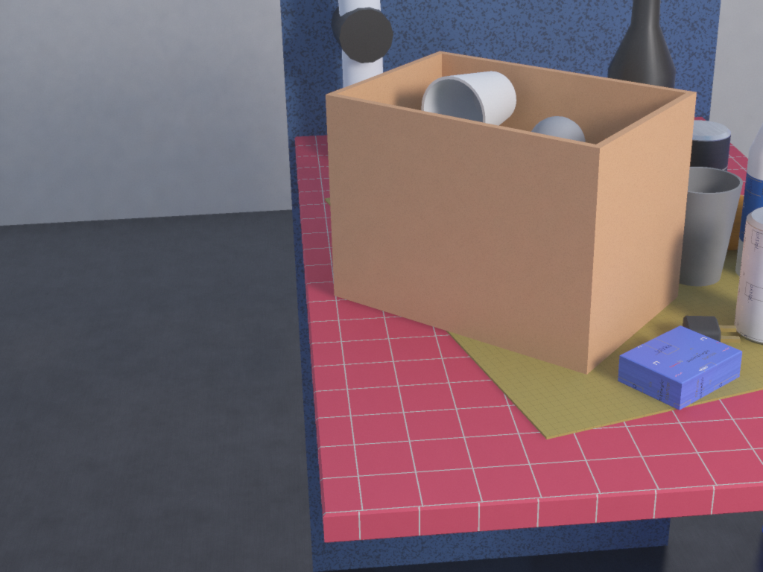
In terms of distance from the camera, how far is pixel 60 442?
2521 millimetres

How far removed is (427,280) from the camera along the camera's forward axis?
119.4 cm

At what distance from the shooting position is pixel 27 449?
249.8 cm

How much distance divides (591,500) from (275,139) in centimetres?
275.0

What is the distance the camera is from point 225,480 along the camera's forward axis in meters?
2.382

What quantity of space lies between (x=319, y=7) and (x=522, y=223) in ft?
2.372

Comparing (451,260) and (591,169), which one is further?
(451,260)

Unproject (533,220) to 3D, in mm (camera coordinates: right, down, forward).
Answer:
(137, -59, 1092)

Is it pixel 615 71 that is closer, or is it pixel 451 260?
pixel 451 260

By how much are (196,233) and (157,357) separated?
755mm

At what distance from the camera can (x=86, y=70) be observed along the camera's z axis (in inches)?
135.75

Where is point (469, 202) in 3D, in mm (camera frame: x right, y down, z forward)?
(83, -78, 1128)

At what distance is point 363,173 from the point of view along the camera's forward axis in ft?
3.921

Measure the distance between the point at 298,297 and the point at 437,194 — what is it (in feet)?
2.538

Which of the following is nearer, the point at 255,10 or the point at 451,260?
the point at 451,260

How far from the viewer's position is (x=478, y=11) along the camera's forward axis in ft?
5.657

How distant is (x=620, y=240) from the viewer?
1.105 meters

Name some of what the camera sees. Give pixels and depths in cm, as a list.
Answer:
- cup [465,101]: 128.0 cm
